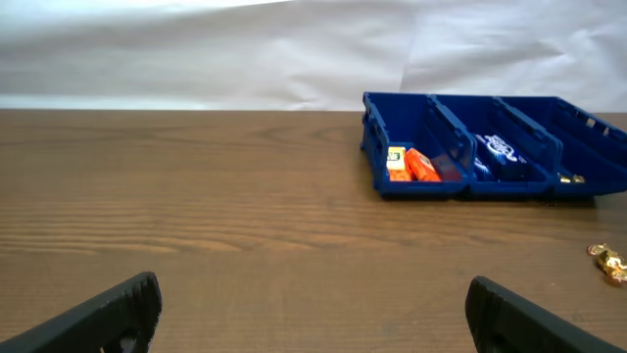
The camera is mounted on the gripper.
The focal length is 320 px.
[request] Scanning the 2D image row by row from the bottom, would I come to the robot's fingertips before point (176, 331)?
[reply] no
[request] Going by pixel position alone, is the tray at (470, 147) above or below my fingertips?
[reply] above
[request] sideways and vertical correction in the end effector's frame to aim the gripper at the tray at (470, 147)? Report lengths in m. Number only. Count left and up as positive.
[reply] (-0.164, -0.053)
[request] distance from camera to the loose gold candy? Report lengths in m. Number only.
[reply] 0.299
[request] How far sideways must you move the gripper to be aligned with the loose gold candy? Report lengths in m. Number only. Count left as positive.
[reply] -0.277
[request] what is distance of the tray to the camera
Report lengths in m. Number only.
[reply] 0.349
